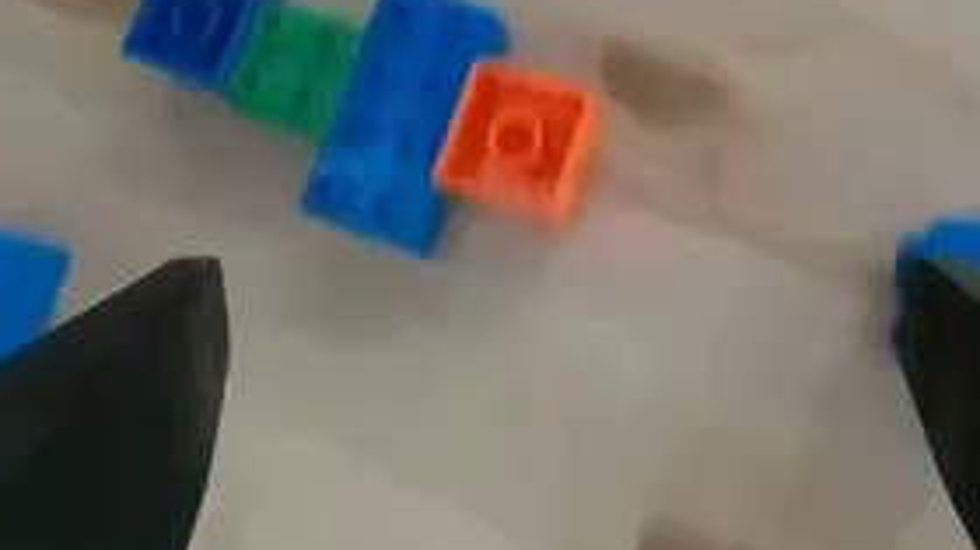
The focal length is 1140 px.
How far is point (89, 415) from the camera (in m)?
0.077
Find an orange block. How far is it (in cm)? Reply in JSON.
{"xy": [512, 162], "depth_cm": 27.6}
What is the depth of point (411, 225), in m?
0.281
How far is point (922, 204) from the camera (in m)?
0.273
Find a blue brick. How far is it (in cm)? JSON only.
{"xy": [204, 1], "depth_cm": 31.0}
